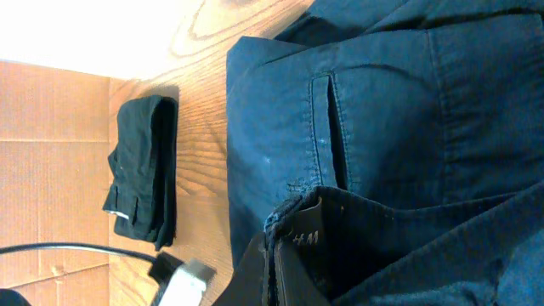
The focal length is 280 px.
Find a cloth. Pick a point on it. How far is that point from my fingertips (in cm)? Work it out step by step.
Where the fingertips would meet: at (269, 253), depth ≈ 9.5 cm
Cloth: at (140, 200), depth ≈ 44.4 cm
Forward = object depth - fingertip depth = 44.4 - 9.5 = 34.9 cm
Right of the fingertips ≈ -20.8 cm
Down from the fingertips ≈ 4.3 cm
Distance = √(forward² + right² + down²) = √(34.9² + (-20.8)² + 4.3²) = 40.9 cm
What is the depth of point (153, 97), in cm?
45.2
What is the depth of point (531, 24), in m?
0.134
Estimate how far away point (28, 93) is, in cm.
76.1
